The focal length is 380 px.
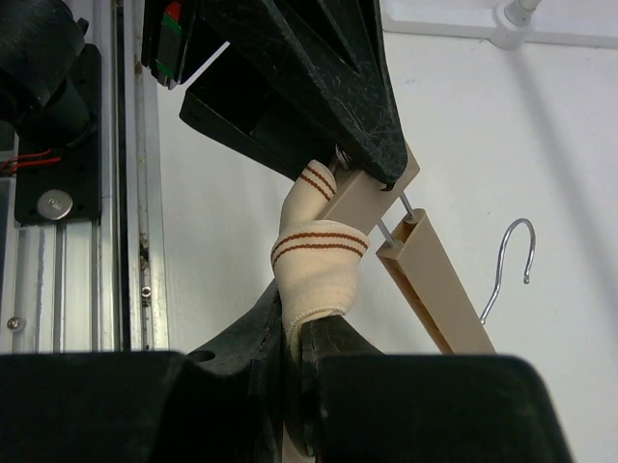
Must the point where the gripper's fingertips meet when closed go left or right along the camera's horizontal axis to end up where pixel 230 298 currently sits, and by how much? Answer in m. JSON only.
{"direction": "left", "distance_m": 0.068}

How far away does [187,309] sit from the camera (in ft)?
1.109

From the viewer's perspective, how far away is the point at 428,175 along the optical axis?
416 mm

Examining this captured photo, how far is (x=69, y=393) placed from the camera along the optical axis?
0.032 meters

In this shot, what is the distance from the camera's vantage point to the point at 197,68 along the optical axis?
145mm

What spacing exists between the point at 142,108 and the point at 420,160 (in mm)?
304

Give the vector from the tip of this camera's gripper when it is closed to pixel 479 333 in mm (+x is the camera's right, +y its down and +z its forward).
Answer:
(103, 38, 72)

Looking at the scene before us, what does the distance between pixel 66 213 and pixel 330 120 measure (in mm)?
321

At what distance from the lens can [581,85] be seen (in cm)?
49.1

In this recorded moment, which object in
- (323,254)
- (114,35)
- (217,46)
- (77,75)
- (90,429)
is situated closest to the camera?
(90,429)

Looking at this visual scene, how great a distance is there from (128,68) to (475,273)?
429mm

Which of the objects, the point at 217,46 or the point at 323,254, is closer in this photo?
the point at 323,254

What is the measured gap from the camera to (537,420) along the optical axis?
0.030 metres

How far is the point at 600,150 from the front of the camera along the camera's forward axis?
1.509 feet

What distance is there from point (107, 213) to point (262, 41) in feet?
1.008

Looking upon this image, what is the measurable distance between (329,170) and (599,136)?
19.09 inches

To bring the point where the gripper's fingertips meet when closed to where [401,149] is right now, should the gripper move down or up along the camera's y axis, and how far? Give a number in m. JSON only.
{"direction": "up", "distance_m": 0.048}

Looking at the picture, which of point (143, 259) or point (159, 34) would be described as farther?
point (143, 259)

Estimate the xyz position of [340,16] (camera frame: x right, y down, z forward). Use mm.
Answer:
(9, -68, 118)

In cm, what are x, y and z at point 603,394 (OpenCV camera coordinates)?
(28.0, 15.4, 36.2)

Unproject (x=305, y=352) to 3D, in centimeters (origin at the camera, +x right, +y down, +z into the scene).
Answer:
(-0.1, 2.4, 7.7)

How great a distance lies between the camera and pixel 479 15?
480mm

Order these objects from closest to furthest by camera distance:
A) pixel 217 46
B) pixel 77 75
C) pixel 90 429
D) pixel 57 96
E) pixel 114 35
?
pixel 90 429 → pixel 217 46 → pixel 57 96 → pixel 77 75 → pixel 114 35

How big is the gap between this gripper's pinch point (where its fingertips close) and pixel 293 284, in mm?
40

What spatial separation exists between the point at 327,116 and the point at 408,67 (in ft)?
1.321

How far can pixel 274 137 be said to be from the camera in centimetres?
15.0

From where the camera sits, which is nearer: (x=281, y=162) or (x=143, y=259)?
(x=281, y=162)
